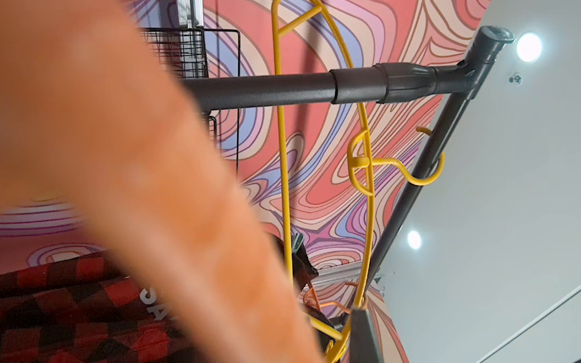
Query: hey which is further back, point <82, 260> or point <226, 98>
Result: point <82, 260>
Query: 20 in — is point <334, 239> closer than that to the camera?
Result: no
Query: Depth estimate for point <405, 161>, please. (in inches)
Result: about 32.9 in
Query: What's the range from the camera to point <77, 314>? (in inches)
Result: about 22.6 in
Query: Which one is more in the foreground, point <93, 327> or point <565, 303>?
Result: point <93, 327>
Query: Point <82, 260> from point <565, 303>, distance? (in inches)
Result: about 74.3 in
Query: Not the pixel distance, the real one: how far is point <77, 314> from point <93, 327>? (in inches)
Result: about 1.7 in
